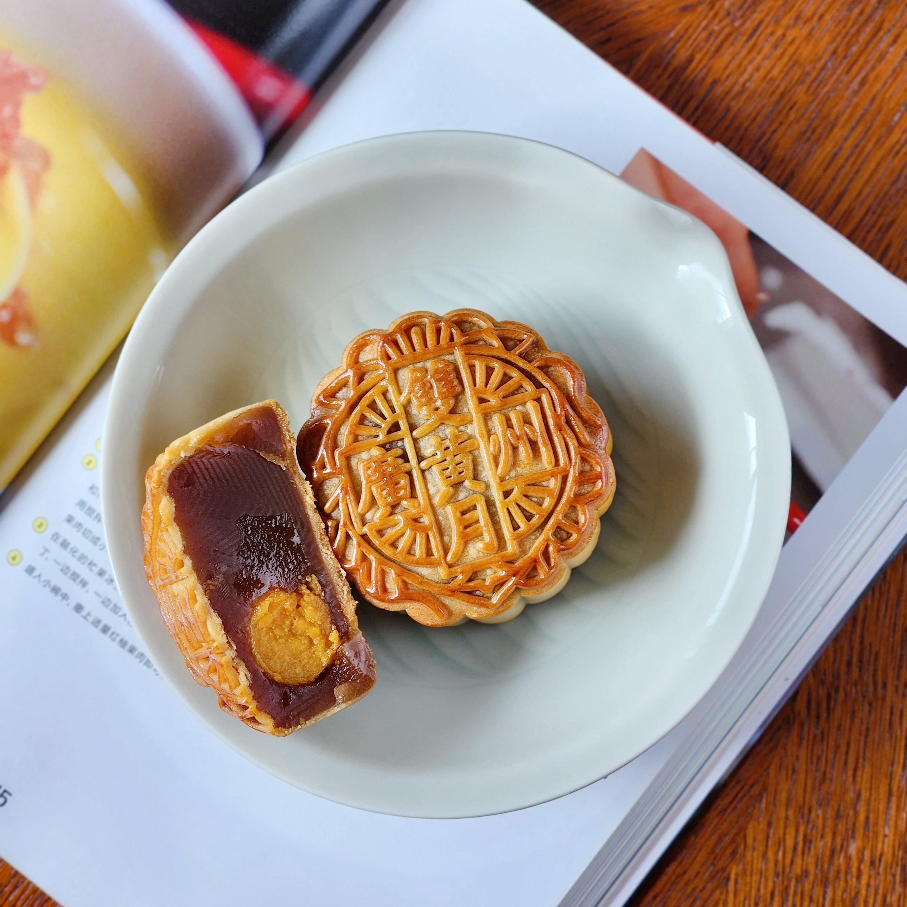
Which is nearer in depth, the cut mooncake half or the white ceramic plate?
the cut mooncake half
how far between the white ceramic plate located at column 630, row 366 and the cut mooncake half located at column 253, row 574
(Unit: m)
around 0.116 meters
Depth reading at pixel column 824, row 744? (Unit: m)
around 0.316 meters
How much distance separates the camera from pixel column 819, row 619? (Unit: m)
around 0.301 meters
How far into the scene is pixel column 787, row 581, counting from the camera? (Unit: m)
around 0.303 meters
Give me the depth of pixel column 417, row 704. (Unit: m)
around 0.271 meters
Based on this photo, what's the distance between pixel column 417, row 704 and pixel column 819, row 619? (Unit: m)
around 0.122 meters
